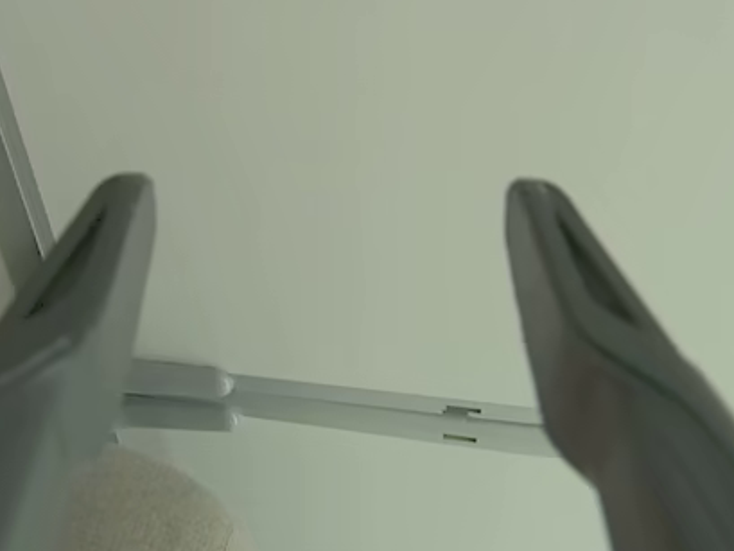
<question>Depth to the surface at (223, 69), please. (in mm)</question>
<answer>676 mm</answer>
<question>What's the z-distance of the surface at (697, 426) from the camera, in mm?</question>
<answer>72 mm</answer>
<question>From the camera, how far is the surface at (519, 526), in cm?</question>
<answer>107.2 cm</answer>
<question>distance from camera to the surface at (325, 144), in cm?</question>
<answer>71.8 cm</answer>
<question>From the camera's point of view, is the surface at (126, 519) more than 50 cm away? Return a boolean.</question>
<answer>true</answer>
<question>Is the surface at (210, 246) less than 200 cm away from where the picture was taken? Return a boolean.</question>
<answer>true</answer>
